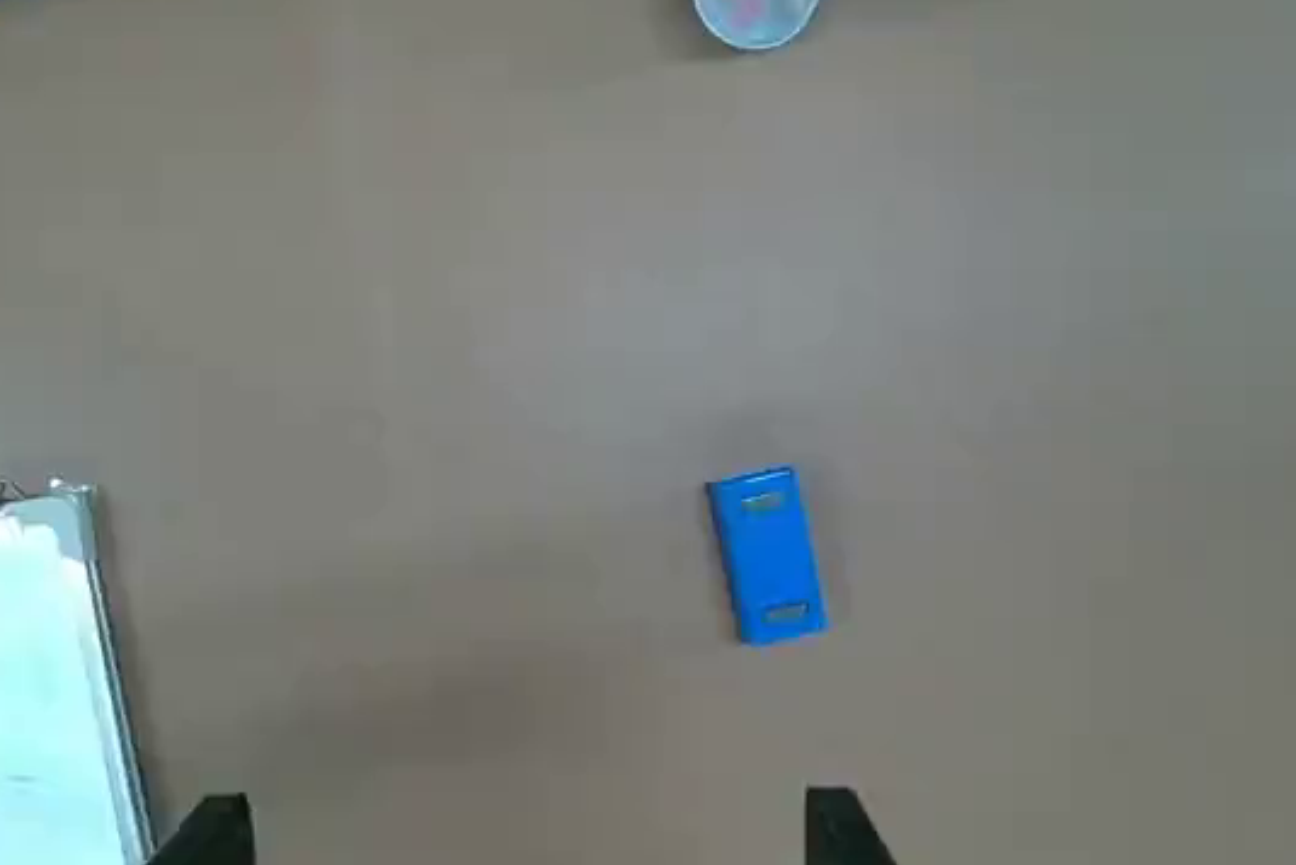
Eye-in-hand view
Please estimate the real-world length of the eraser, taking its longest visible dimension.
a) 0.057 meters b) 0.111 meters
-> b
Compared to 0.094 meters, is the eraser wider?
a) Yes b) No
-> b
Checking: how far is the eraser from my camera right now?
a) 0.319 meters b) 0.599 meters
-> b
